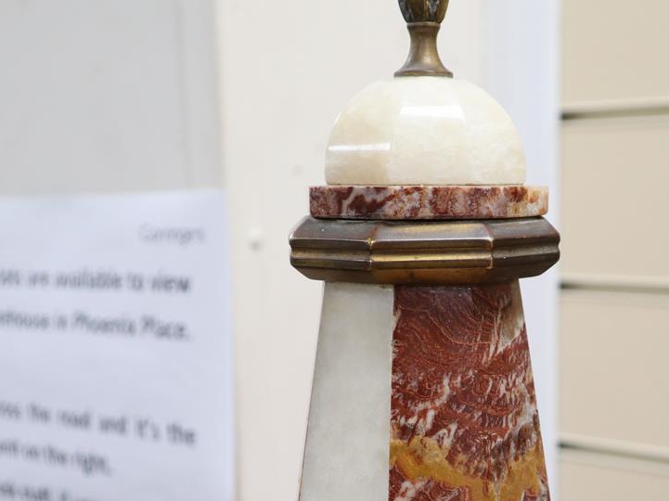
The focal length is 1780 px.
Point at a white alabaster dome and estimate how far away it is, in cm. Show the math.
Position in the image: (424, 135)
Endpoints: (331, 134), (520, 138)
Span in pixels = √((520 − 331)² + (138 − 134)²) = 189 px
Actual span ≈ 5.2 cm
Depth = focal length × actual span / span in pixels = 1780 × 5.2 / 189 = 49.0 cm
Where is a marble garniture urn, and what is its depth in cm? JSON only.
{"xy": [424, 481], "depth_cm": 50.5}
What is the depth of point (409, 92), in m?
0.495
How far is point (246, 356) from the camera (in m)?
0.710
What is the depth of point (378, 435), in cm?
50.6
